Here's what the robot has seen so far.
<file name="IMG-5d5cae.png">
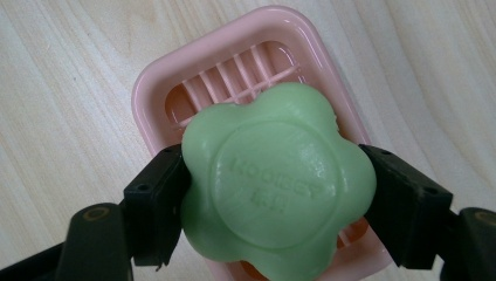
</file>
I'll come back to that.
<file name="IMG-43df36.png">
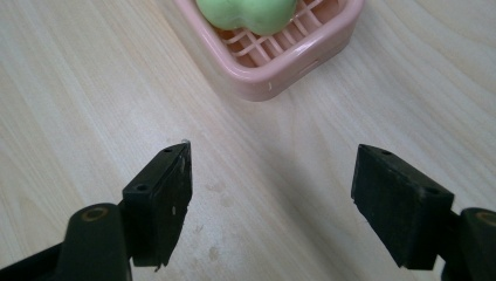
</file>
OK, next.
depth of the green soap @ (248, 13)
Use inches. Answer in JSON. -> {"result_in": 4.8}
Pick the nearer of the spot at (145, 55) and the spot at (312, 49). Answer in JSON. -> {"result": "spot at (312, 49)"}
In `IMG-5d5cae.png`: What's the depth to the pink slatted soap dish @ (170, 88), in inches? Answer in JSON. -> {"result_in": 4.5}
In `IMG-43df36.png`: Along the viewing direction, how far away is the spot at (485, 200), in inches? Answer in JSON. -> {"result_in": 5.6}
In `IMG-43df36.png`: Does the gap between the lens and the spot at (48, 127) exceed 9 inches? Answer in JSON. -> {"result": false}
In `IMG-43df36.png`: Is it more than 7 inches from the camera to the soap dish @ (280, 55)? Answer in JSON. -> {"result": false}
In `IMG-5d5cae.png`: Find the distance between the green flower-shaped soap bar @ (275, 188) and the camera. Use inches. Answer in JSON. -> {"result_in": 2.7}
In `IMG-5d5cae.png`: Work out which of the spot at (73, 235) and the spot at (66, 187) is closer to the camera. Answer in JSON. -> {"result": "spot at (73, 235)"}
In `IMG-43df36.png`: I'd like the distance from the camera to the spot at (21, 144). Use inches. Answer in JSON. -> {"result_in": 7.0}
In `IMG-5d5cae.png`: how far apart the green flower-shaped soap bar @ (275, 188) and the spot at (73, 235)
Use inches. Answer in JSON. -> {"result_in": 1.9}
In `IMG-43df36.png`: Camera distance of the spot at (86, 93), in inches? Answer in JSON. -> {"result_in": 6.9}
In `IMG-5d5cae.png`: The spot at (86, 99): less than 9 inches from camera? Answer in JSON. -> {"result": true}
